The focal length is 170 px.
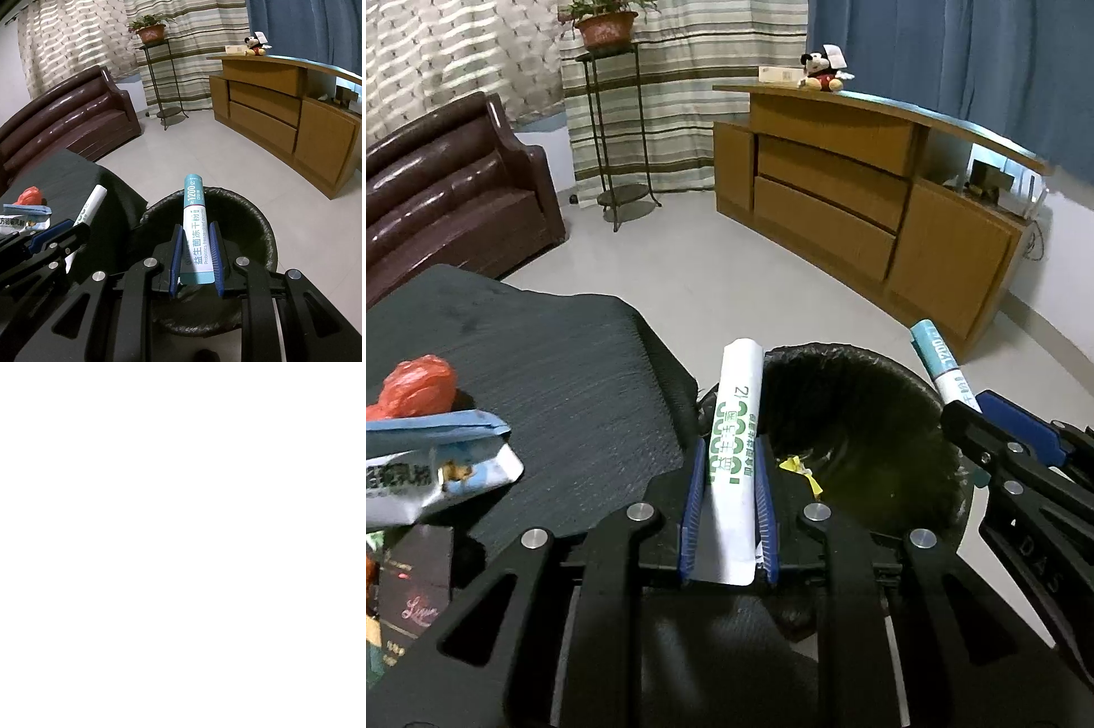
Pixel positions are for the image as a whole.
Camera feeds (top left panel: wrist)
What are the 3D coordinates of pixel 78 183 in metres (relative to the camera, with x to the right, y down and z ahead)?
(-0.164, 0.003, 0.240)

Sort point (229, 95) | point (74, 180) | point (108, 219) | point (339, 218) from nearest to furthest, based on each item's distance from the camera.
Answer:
point (108, 219)
point (74, 180)
point (339, 218)
point (229, 95)

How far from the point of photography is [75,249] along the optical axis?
109mm

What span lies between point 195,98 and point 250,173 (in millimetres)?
1292

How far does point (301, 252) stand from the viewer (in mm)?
557

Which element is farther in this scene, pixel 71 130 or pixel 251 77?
pixel 71 130

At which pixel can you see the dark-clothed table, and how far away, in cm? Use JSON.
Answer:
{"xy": [62, 178], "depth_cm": 27.5}

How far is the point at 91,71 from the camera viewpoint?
1574 millimetres

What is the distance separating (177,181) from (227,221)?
82.8 centimetres

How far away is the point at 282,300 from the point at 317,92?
1041 millimetres

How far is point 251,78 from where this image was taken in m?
0.868

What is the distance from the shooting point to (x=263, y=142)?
43.99 inches

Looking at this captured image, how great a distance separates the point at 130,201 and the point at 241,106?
117.7 centimetres

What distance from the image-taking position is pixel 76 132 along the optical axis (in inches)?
60.02

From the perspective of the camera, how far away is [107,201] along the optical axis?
239 mm

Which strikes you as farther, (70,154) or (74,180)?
(70,154)

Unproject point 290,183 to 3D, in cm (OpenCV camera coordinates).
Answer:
(64.1, 1.2, 85.9)

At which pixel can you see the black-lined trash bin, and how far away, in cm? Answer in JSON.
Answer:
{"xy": [252, 222], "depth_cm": 23.9}

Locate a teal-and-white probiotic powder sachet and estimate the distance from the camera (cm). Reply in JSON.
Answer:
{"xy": [194, 222], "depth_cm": 11.7}

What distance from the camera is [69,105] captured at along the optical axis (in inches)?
62.95
